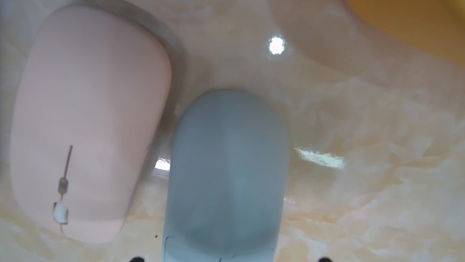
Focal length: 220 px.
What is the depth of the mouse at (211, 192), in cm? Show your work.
Physical size ≈ 5.4 cm
Opposite edges: (168, 188), (283, 199)
Apparent size = √((283 − 168)² + (199 − 188)²) = 116 px
Distance = focal length × physical size / apparent size = 220 × 5.4 / 116 = 10.2 cm
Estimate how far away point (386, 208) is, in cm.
13.3
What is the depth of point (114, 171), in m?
0.097
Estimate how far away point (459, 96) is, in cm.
11.3
